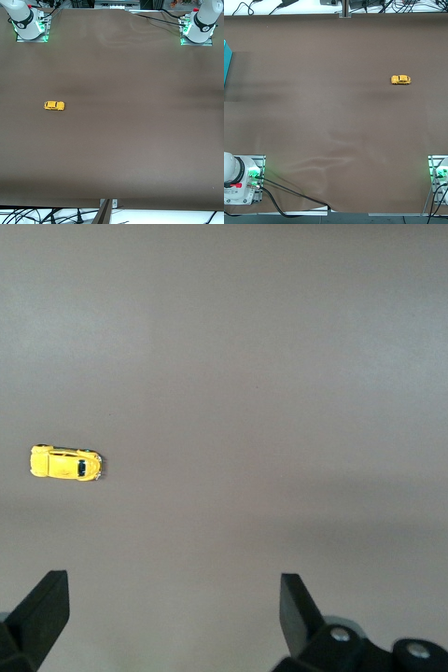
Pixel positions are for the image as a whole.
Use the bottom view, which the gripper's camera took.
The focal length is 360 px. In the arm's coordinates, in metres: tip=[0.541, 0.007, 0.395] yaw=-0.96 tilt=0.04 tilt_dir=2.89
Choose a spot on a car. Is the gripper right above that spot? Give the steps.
Car: at (65, 464)
Where the gripper would land: (199, 452)
Error right in the picture ≈ -0.194 m
Error up in the picture ≈ -0.012 m
Picture right, in the arm's axes = (cos(yaw), sin(yaw)) = (cos(-0.96), sin(-0.96)) = (0.574, -0.819)
Picture up, in the arm's axes = (-sin(yaw), cos(yaw)) = (0.819, 0.574)
Move = error right * picture right + error up * picture up = -0.194 * (0.574, -0.819) + (-0.012) * (0.819, 0.574) = (-0.121, 0.152) m
Target = tip + move = (0.541, 0.007) + (-0.121, 0.152) = (0.420, 0.159) m
Length of the move = sqrt((-0.121)^2 + 0.152^2) = 0.194 m
Lined up (within 0.02 m)? 0.194 >= 0.02, so no
